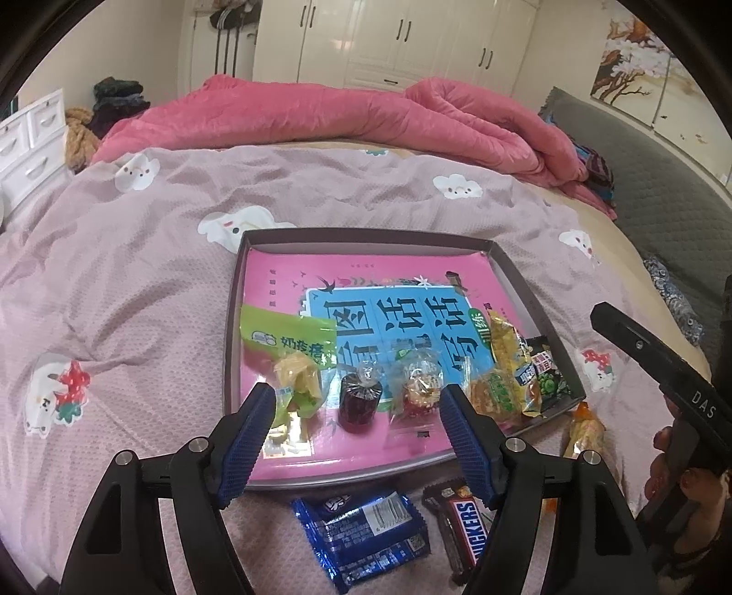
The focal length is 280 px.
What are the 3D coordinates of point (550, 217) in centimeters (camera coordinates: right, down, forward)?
(42.1, -21.2, 49.6)

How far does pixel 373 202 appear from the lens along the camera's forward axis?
36.5 centimetres

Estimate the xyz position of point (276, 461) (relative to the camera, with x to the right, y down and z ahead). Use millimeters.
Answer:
(-54, 96, 160)

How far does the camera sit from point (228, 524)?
0.122 metres

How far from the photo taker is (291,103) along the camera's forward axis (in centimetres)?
51.4

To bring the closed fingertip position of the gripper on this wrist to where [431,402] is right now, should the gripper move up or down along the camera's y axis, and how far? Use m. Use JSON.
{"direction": "down", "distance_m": 0.025}

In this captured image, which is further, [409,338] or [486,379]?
[409,338]

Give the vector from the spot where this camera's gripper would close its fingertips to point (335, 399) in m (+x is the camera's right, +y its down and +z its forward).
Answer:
(-0.018, 0.027, 0.067)

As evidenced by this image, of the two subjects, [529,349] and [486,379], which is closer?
[486,379]

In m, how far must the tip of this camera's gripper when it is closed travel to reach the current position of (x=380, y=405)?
0.079

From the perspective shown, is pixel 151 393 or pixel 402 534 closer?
pixel 402 534

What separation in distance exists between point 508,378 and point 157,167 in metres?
0.555

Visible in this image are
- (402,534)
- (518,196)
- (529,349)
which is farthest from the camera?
(518,196)

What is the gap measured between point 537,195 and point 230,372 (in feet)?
2.446

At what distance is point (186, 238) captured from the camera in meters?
0.264

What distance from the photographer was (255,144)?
49.8 centimetres

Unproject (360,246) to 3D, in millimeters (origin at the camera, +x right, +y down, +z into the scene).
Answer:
(0, -72, 297)

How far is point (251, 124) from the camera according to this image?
470mm

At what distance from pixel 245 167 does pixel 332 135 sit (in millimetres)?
315

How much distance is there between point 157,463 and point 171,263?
0.224m

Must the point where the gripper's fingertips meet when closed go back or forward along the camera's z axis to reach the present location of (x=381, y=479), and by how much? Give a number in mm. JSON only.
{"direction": "forward", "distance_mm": 29}

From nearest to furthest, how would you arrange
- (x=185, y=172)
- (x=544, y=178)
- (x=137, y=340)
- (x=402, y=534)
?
(x=402, y=534) < (x=137, y=340) < (x=185, y=172) < (x=544, y=178)

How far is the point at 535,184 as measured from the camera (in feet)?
2.631

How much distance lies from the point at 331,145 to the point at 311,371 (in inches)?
22.09

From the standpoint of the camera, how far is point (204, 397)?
0.174 meters

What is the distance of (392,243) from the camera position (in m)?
0.306
